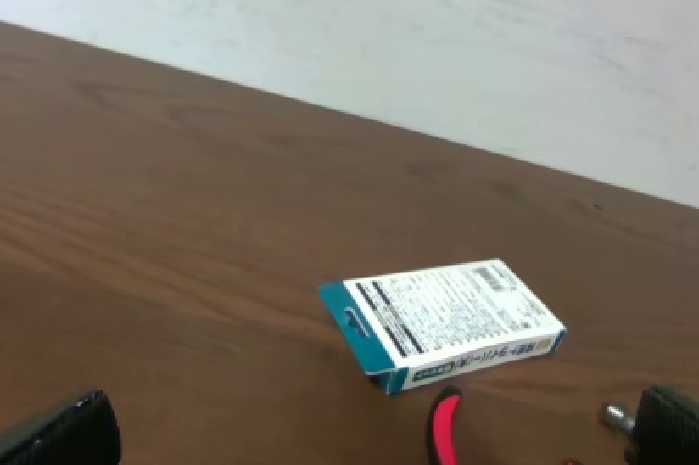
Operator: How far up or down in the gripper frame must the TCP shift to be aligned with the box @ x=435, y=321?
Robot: down by 11.7cm
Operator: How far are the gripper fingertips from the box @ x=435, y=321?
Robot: ~24.4cm
